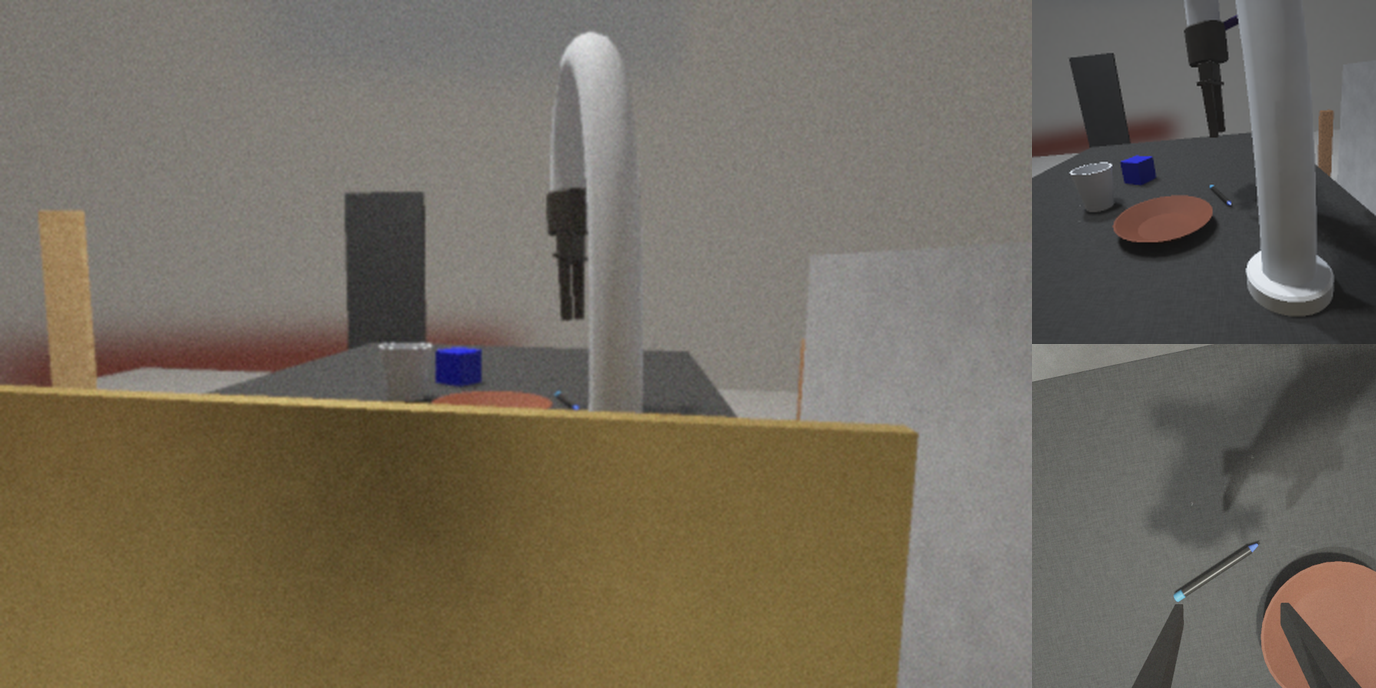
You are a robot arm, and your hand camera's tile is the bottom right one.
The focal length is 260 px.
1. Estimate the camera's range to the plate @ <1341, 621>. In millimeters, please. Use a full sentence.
Relative to the camera, the plate @ <1341, 621> sits at a depth of 287 mm.
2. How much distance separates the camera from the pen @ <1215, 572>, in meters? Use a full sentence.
In camera coordinates, the pen @ <1215, 572> has a depth of 0.277 m.
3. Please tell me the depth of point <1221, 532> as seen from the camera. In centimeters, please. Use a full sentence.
From the viewpoint of this photo, point <1221, 532> is 28.4 cm away.
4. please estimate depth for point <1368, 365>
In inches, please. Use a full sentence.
The estimated depth of point <1368, 365> from the camera is 10.8 in.
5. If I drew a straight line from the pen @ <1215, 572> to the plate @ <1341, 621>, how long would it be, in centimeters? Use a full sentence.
The plate @ <1341, 621> lies at a distance from the pen @ <1215, 572> of about 15.6 cm.
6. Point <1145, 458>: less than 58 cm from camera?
Yep.
